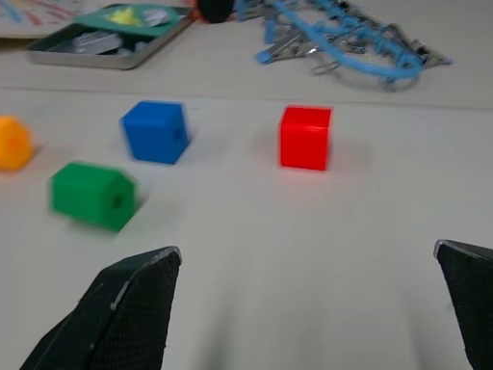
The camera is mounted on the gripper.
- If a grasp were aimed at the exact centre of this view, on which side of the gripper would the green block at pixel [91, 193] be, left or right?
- Left.
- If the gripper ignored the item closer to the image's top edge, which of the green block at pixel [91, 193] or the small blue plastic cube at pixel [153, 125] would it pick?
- The green block.
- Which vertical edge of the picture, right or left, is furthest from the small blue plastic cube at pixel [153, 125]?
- Right.
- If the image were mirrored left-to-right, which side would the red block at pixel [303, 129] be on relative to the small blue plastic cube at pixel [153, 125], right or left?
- Left.
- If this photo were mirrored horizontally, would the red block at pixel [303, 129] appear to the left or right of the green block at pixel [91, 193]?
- Left.
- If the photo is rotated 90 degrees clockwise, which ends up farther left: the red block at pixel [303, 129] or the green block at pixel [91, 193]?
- The green block.
